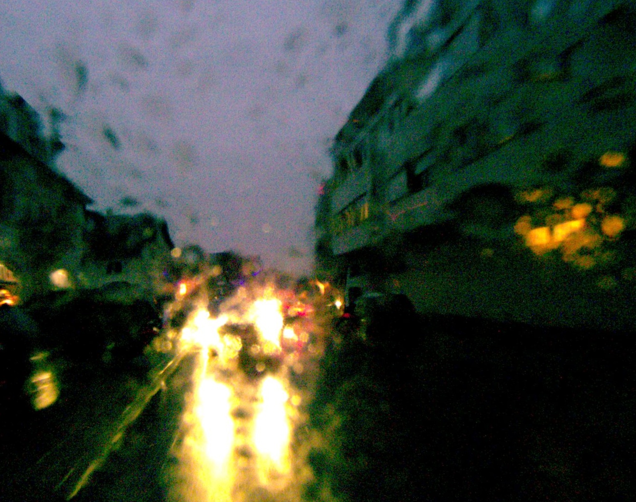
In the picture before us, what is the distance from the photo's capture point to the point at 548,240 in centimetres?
1202

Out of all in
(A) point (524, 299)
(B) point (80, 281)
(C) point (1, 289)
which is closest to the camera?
(A) point (524, 299)

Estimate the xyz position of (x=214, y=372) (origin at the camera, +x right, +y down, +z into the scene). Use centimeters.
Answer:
(-241, 280, 964)

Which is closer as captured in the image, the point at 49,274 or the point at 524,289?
the point at 524,289

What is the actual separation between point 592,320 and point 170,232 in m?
39.0

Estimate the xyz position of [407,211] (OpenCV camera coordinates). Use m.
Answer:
(3.17, -1.42, 18.06)

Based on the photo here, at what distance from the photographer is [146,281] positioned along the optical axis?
3732 cm

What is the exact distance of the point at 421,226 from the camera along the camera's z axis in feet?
54.9

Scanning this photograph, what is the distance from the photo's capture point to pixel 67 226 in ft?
69.9

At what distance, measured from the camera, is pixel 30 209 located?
16.2 metres

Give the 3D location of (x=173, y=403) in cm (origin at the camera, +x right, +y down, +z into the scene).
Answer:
(-244, 255, 679)

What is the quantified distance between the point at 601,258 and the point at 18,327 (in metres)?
10.9

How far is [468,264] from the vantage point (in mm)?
15319

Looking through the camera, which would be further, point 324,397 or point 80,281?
point 80,281

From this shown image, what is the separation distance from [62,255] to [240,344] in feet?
37.8

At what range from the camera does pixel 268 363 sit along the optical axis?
441 inches

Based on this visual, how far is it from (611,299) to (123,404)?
968 cm

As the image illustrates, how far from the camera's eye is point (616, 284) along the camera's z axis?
10009mm

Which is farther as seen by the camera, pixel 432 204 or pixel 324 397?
pixel 432 204

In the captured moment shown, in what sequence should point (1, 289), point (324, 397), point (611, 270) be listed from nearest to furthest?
1. point (324, 397)
2. point (611, 270)
3. point (1, 289)

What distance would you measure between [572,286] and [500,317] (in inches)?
108

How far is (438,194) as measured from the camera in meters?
15.6

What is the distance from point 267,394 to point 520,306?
8.18 metres
